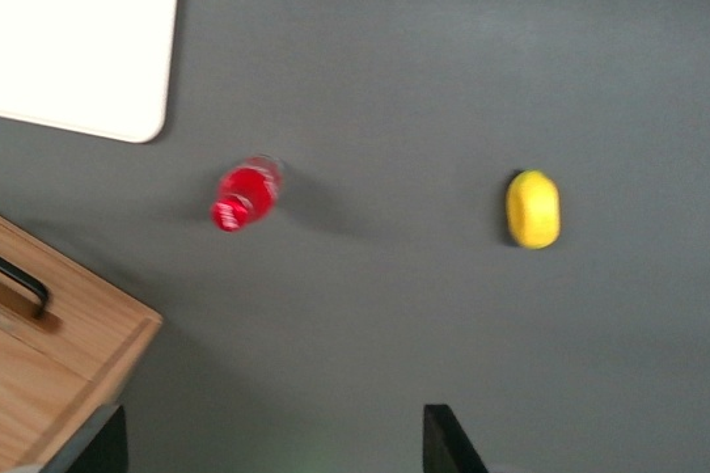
Prompt: How far is it, along the gripper's heading, from the fingertips to the bottle at (249, 188)? Round it.
Response: Something like 30 cm.

Prompt: In which lateral direction, left or right, does the bottle at (249, 188) sit relative to the gripper?
Response: Confirmed: left.

Prompt: Looking at this wrist-camera photo, should the end effector go up or down to be pointed right at the bottle at (249, 188)?
Response: It has to go up to point at the bottle at (249, 188).

